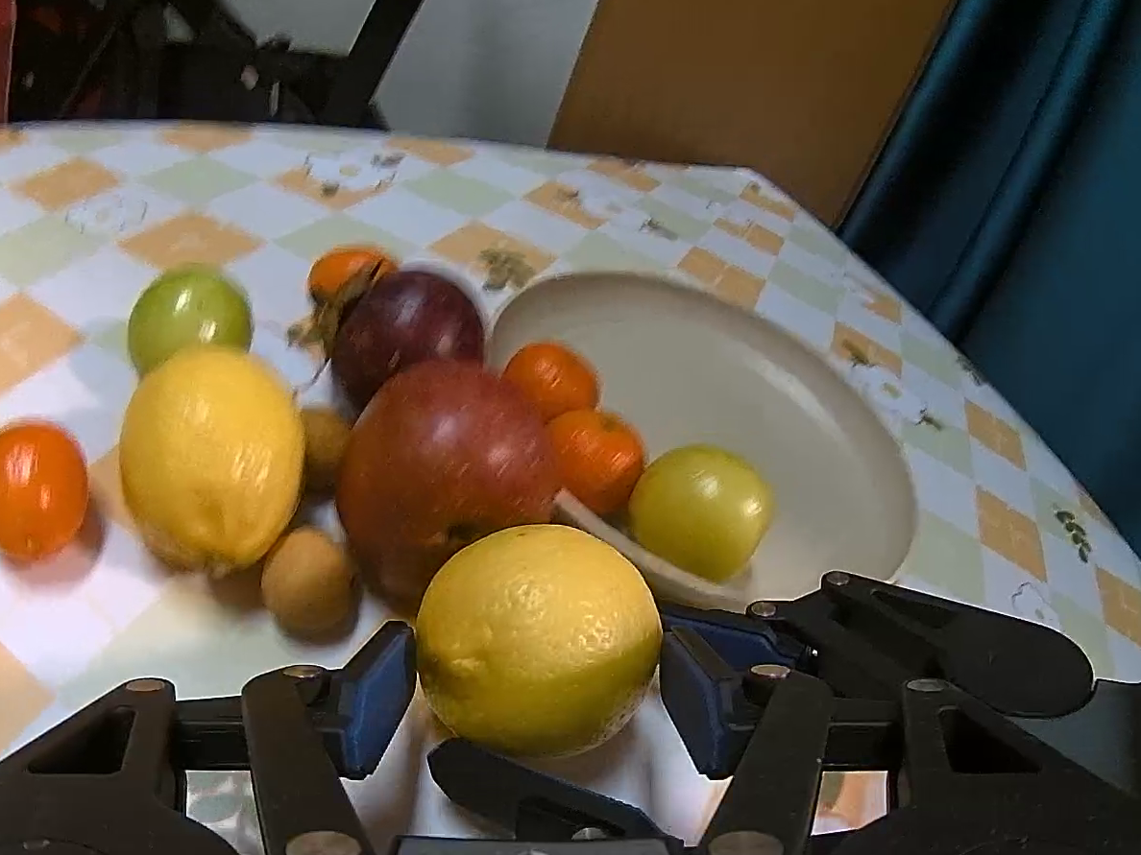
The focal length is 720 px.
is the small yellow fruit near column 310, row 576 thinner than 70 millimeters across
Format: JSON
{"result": true}
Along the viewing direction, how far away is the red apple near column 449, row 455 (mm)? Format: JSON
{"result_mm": 179}
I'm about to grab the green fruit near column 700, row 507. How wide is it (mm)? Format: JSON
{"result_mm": 43}
